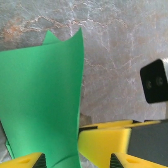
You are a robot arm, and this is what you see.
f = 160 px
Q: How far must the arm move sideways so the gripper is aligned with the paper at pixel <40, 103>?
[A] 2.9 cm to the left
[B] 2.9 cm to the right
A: A
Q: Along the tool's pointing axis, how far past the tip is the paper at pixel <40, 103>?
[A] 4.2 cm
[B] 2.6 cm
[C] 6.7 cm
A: A
